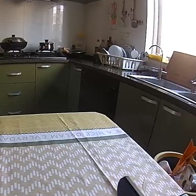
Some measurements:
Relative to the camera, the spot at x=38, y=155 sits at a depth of 0.42 m.
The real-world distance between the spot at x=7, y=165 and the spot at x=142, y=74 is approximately 1.48 m.
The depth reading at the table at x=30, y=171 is 0.36 m.
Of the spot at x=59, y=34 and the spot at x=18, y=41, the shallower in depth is the spot at x=18, y=41.
